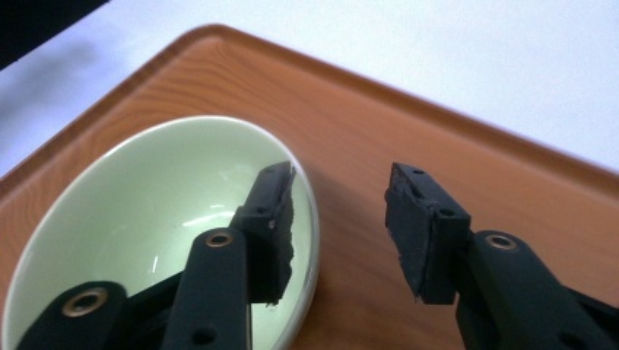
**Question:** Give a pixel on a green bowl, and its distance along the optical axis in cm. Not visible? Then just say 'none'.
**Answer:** (146, 219), 17.7 centimeters

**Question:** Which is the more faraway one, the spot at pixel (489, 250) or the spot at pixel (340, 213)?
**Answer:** the spot at pixel (340, 213)

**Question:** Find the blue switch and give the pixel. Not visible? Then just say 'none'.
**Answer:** none

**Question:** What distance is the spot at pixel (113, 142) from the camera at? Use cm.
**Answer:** 25.2 centimeters

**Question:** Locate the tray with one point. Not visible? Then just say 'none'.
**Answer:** (365, 131)

